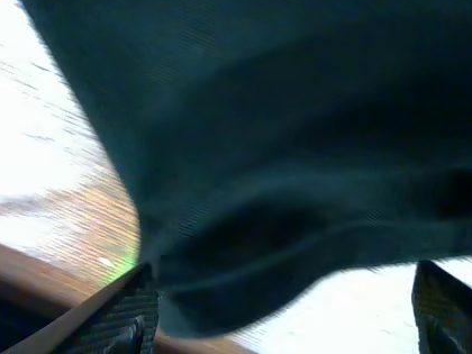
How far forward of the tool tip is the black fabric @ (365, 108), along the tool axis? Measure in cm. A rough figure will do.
Around 2 centimeters to go.
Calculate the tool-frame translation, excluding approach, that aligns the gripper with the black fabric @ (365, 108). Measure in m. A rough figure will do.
Move the gripper 0.02 meters to the right and 0.04 meters up.
